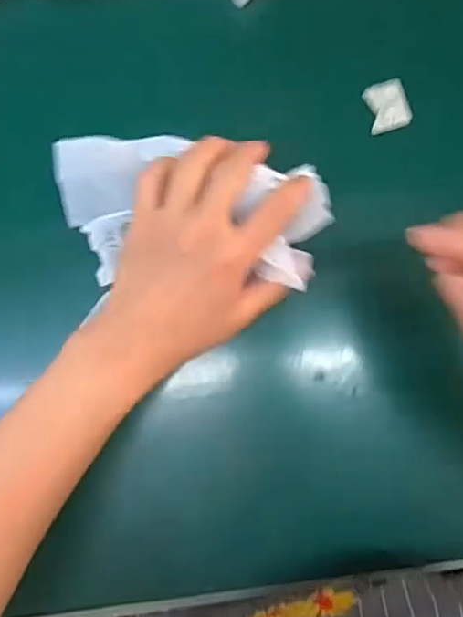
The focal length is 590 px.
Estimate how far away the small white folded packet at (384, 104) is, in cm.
40.4
